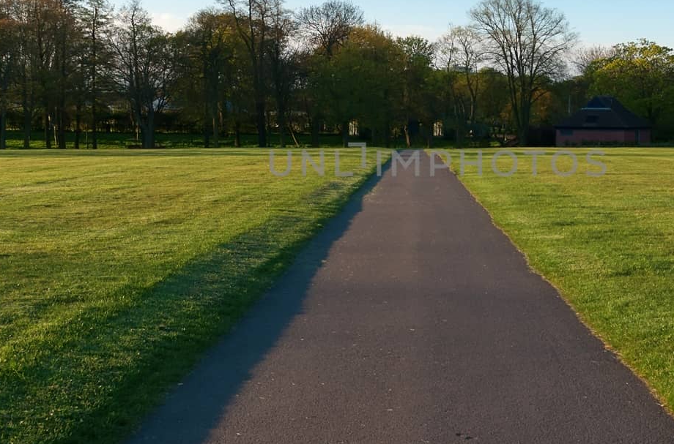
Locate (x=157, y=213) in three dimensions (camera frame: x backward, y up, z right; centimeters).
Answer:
(-1579, 22, -370)

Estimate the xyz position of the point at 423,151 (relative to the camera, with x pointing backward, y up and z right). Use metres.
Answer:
(-56.72, 5.58, 6.91)

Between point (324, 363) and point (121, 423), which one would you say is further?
point (324, 363)

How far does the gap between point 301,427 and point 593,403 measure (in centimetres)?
198

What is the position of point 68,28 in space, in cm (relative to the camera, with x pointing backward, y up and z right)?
(-5589, 1457, -1981)

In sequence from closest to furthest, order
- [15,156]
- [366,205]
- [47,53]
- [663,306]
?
[663,306] < [366,205] < [15,156] < [47,53]

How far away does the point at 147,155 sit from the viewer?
45.8 metres

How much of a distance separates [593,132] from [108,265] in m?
70.7

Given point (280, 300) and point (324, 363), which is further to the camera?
point (280, 300)

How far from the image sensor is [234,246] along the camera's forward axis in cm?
1170

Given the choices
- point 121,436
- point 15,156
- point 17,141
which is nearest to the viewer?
point 121,436

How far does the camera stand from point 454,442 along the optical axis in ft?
14.4

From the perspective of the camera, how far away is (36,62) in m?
55.6

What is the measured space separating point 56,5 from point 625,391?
58283 mm

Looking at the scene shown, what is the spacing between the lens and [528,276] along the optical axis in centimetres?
922

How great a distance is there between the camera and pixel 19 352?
624cm

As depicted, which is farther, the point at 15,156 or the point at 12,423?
the point at 15,156

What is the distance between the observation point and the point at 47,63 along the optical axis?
186ft

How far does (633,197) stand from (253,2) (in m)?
51.8

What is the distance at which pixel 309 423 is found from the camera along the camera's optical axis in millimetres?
4784

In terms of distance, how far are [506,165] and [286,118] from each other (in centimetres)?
4012

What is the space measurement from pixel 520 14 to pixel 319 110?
24.8m

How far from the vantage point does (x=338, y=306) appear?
312 inches
